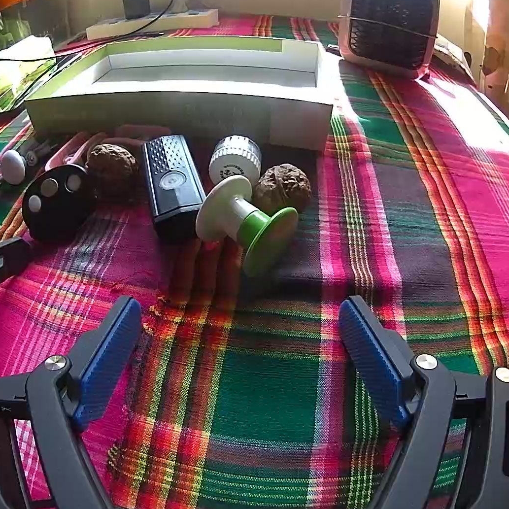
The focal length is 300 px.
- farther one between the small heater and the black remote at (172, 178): small heater
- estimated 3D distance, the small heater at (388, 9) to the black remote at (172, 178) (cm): 31
